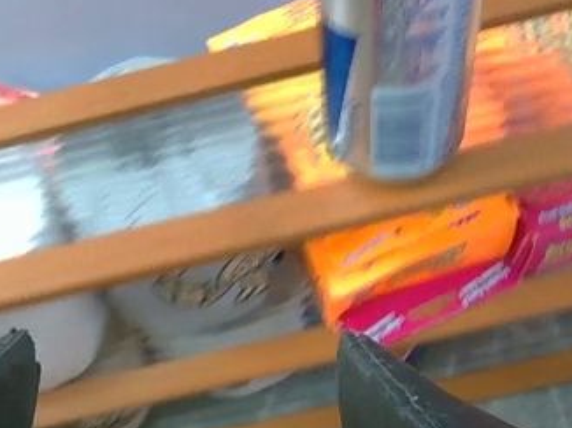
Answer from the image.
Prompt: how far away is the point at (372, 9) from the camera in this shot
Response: 21.2 cm

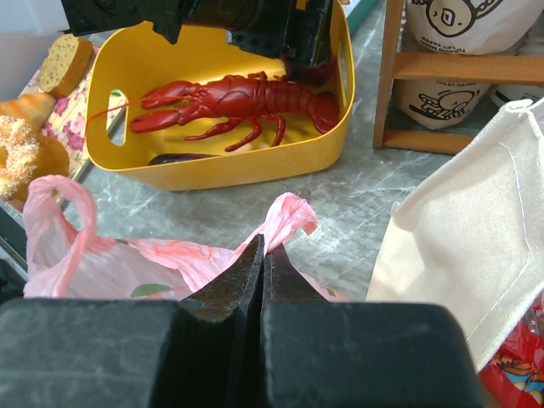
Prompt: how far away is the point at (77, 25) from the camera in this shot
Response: 20.3 cm

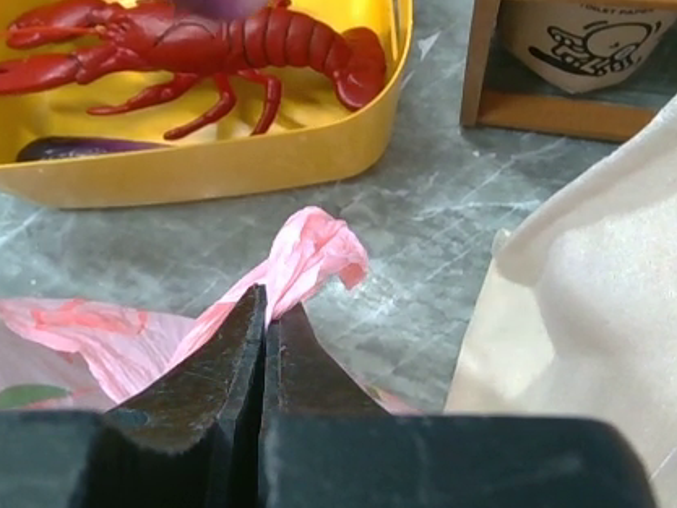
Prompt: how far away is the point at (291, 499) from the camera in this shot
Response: 3.2 cm

